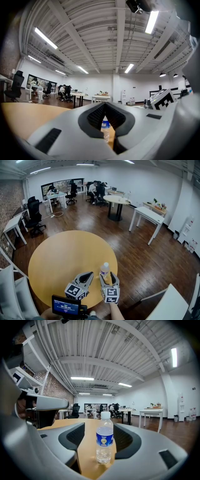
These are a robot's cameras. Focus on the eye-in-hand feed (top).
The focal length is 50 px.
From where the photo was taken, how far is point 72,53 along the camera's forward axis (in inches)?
84.60

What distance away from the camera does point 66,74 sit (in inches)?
155.75

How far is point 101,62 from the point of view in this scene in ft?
9.753

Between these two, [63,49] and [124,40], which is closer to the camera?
[124,40]

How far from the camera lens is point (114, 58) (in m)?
2.527

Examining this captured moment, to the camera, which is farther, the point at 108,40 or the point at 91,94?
the point at 91,94

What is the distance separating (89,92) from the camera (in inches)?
143.56

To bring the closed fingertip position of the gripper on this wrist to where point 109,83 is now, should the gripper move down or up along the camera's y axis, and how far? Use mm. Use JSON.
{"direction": "down", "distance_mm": 270}

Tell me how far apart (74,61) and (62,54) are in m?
0.840

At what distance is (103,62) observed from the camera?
9.856 feet

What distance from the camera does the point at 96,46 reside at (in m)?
1.815

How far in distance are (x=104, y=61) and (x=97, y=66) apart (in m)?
0.673

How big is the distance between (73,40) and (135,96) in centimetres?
497.3

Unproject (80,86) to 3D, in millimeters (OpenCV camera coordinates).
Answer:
(-1883, 597, 3837)

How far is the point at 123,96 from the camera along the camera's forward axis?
10.710ft

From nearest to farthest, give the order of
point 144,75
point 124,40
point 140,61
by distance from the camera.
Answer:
point 124,40, point 140,61, point 144,75

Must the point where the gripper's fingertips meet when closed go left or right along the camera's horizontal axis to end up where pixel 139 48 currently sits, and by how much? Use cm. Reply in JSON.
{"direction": "right", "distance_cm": 171.0}

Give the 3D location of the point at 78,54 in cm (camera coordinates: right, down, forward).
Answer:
(-130.8, -135.3, 223.9)

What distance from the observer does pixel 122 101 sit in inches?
123.14

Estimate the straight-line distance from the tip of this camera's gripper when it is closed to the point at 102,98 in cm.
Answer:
170.1

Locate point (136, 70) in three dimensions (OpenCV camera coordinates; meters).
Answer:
(2.902, -0.765, 3.416)

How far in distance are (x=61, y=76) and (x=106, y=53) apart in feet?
15.200

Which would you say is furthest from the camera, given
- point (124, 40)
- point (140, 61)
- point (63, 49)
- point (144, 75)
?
point (144, 75)

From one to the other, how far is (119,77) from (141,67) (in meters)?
1.809

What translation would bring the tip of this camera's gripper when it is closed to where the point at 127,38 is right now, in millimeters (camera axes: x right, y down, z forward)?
(915, -1563, 1168)

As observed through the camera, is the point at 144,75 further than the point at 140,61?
Yes

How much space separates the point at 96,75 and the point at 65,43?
3.024 metres
